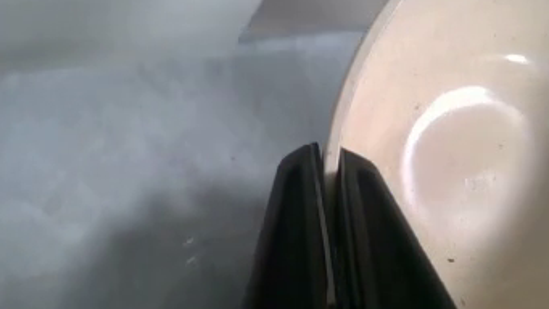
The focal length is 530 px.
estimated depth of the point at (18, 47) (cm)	48.2
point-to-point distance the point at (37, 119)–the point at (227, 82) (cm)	23.9
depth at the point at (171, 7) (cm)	45.8
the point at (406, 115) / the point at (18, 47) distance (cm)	42.7
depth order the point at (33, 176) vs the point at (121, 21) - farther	point at (33, 176)
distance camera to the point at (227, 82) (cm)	70.7
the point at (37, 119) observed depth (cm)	63.3
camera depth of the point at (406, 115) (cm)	16.3
